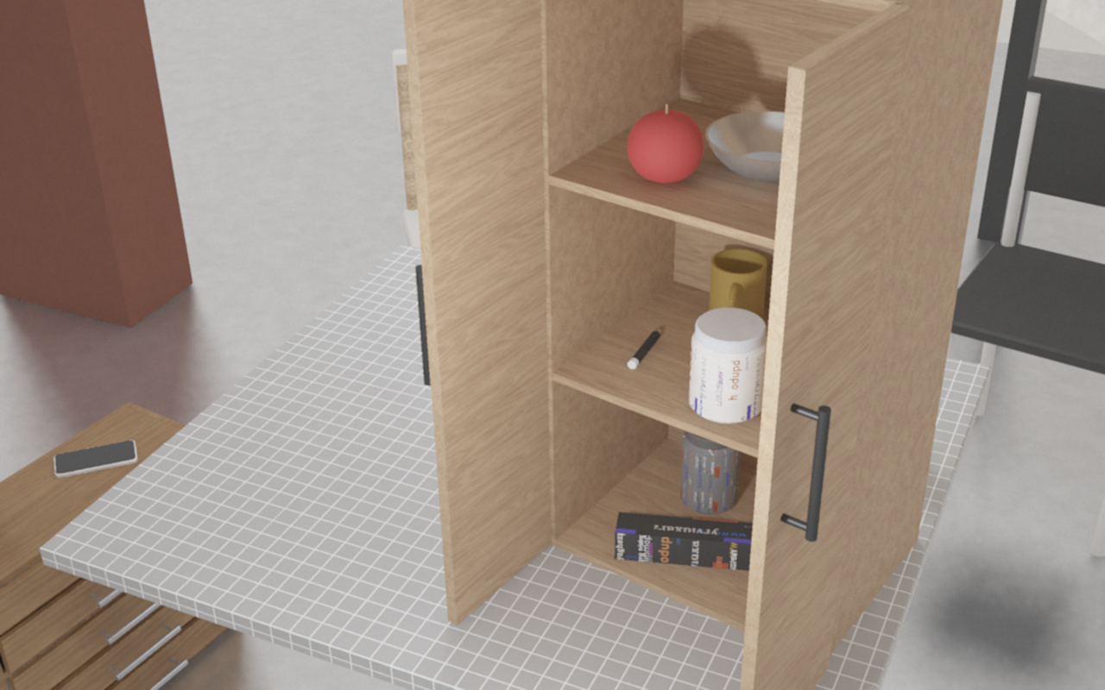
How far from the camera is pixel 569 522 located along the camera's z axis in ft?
5.616

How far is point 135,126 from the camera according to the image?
3590mm

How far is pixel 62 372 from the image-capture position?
3561mm

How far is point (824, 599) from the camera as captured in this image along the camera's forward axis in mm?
1423

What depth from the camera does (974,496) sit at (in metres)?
3.060

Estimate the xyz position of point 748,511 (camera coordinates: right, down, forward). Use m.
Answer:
(0.248, 0.210, 1.739)

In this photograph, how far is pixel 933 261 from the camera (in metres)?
1.413

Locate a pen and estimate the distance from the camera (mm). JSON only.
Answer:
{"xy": [644, 348], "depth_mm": 1590}

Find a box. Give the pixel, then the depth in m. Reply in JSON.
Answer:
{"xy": [683, 541], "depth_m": 1.633}

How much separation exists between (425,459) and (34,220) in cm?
225.9

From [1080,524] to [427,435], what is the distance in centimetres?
170.8

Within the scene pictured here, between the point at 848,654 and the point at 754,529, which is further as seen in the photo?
the point at 848,654

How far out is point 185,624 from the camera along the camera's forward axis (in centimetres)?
272.3

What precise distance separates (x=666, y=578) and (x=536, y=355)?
32.0cm

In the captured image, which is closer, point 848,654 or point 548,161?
point 548,161

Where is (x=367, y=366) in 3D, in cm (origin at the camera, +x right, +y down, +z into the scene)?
(-27.8, 3.2, 206.6)

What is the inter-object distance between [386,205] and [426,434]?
2.560 meters

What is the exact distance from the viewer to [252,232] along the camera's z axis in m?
4.235

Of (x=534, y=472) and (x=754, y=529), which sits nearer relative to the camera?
(x=754, y=529)
